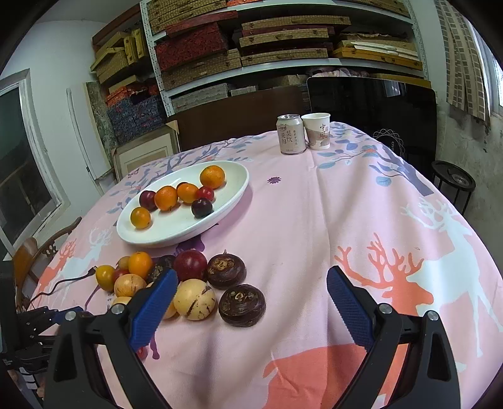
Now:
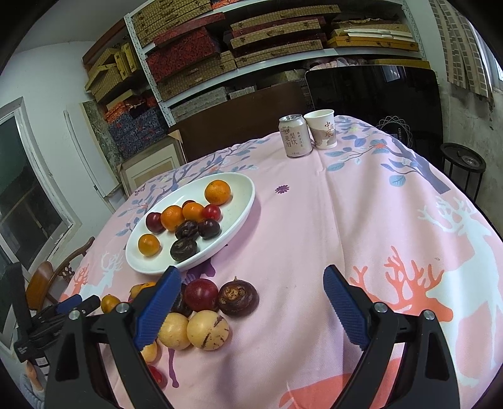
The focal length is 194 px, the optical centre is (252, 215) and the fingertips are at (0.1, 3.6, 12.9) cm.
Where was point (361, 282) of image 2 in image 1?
[344, 259]
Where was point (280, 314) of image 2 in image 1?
[267, 287]
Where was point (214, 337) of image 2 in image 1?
[200, 304]
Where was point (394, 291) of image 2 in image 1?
[375, 271]
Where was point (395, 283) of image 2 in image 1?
[376, 264]
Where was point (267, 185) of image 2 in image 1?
[260, 176]
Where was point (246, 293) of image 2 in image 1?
[235, 265]
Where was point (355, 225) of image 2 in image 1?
[341, 214]
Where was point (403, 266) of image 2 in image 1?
[385, 253]
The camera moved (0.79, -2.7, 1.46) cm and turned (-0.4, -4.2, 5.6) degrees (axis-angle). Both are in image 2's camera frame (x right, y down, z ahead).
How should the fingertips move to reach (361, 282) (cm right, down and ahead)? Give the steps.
In image 1: (344, 259)
Lens distortion: too large to triangulate
Depth by eye ~ 14.9 cm
Right of the camera ~ 9.8 cm
Down from the camera ~ 6.1 cm
Offset = (right, down, depth) - fingertips = (9.8, 6.1, 14.9) - (0.1, 3.6, 12.9) = (9.7, 2.5, 2.0) cm
Would the fingertips close on that exact spot? no
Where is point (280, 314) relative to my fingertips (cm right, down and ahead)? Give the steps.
In image 1: (267, 287)
Lens distortion: too large to triangulate
Depth by eye ~ 16.8 cm
Right of the camera ~ 2.7 cm
Down from the camera ~ 9.5 cm
Offset = (right, down, depth) - fingertips = (2.7, 9.5, 16.8) - (0.1, 3.6, 12.9) = (2.6, 5.9, 3.9) cm
Would the fingertips close on that exact spot? no
